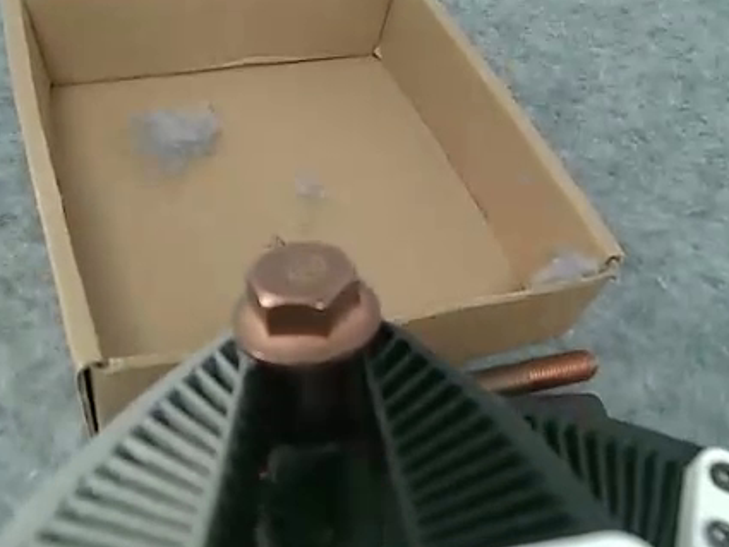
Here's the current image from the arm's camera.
Question: Which lies at a shorter distance from the camera: the grey table located at 722,88 or the point at 79,119? Format: JSON
Answer: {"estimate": "point at 79,119"}

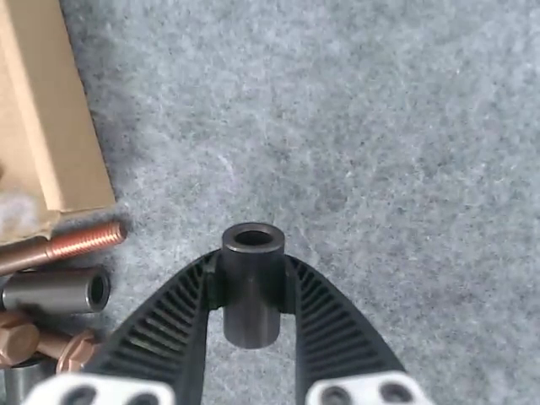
Question: Which lies at a shorter distance from the camera: the sleeve located at 251,295 or the point at 385,295? Format: JSON
Answer: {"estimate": "sleeve located at 251,295"}

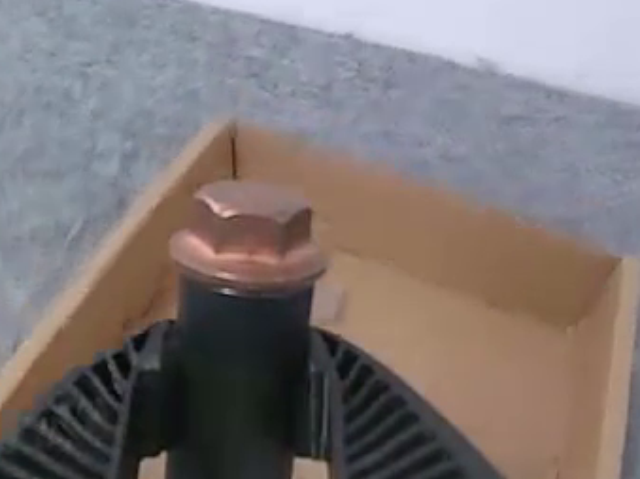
Question: Which lies at a shorter distance from the camera: the point at 151,436 or the point at 184,180? Format: JSON
Answer: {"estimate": "point at 151,436"}

